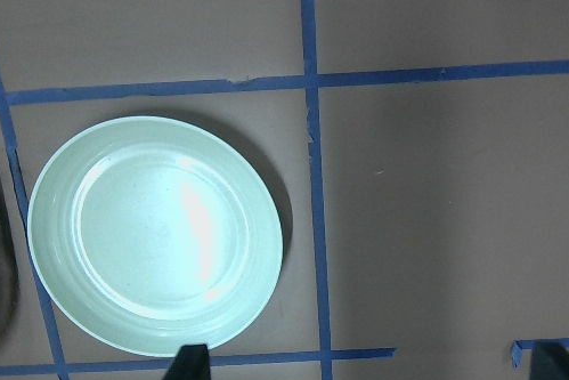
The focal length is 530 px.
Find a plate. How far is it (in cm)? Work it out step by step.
Pixel: (155, 227)
Edge pixels: (27, 236), (281, 236)
Span in pixels = 281 - 27 = 254 px
Physical span ≈ 19.5 cm
Distance from the camera = focal length * physical span / span in pixels = 530 * 19.5 / 254 = 40.7 cm
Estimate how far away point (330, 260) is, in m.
0.446
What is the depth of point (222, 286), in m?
0.442
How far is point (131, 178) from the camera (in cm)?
41.6
